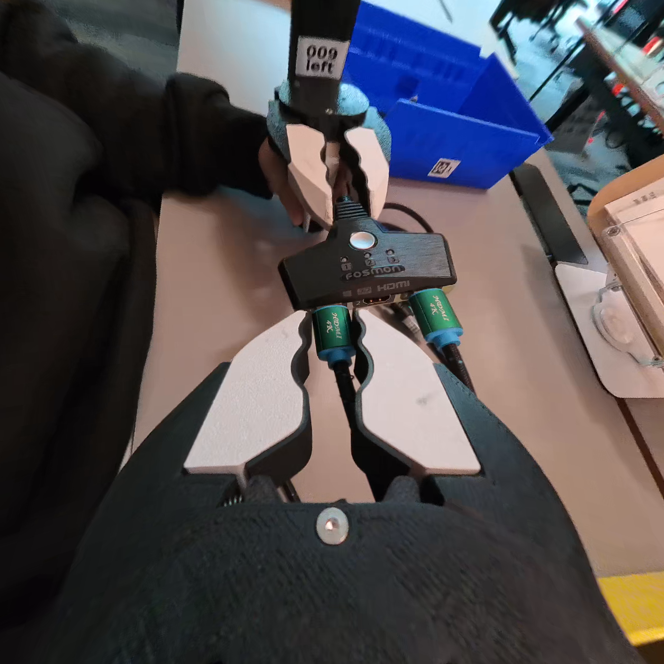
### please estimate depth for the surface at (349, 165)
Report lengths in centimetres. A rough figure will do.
21 cm

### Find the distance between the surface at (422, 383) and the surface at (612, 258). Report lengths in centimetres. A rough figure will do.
45 cm

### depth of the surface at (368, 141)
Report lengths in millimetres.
211 mm

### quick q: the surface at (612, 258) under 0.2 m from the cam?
no

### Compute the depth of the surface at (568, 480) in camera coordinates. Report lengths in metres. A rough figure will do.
0.31 m

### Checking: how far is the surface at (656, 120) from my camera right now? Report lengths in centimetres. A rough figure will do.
121 cm

